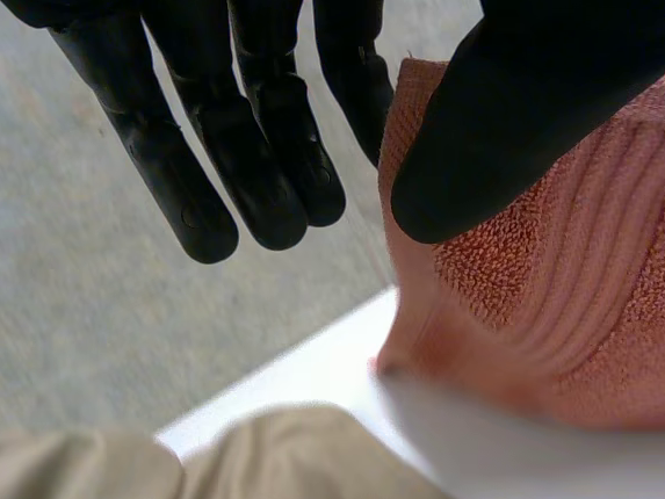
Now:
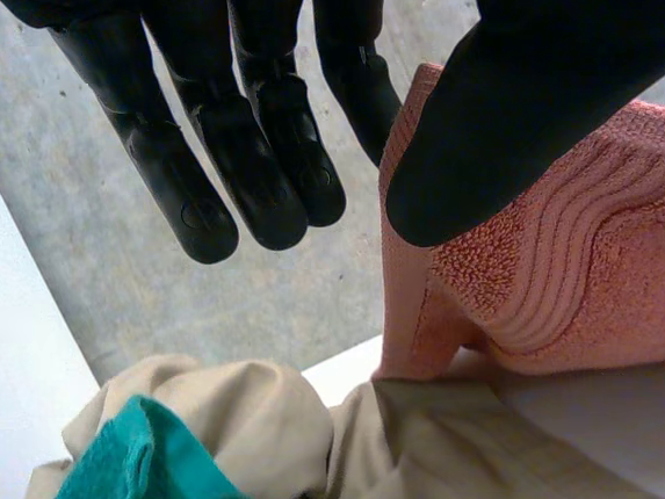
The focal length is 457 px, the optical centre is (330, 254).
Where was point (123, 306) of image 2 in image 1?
out of view
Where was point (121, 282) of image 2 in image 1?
out of view
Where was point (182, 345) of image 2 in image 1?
[69, 394]
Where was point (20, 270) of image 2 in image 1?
out of view
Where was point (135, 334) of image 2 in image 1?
[12, 390]
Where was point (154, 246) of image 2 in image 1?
[25, 292]
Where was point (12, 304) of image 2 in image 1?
out of view
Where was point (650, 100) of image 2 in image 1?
hidden
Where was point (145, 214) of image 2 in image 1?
[10, 259]
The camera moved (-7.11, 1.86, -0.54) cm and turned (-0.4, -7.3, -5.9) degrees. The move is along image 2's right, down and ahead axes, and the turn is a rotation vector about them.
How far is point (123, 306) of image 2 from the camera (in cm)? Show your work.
Same point in image 1: out of view, so can't triangulate
Estimated depth ~ 61.1 cm
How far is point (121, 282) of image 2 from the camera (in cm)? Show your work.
Same point in image 1: out of view, so can't triangulate
Estimated depth ~ 60.9 cm
